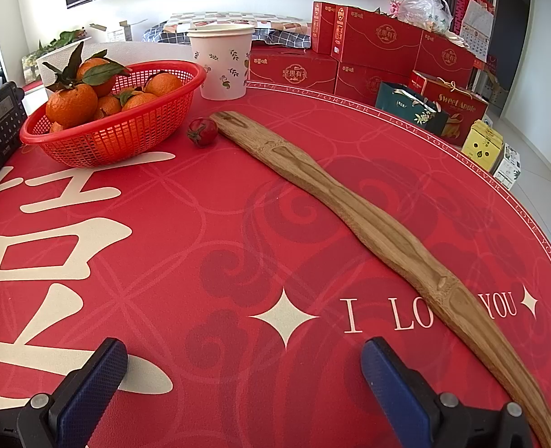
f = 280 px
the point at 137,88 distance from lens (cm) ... 20.3
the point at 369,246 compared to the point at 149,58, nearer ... point at 369,246
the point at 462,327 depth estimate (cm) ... 11.4
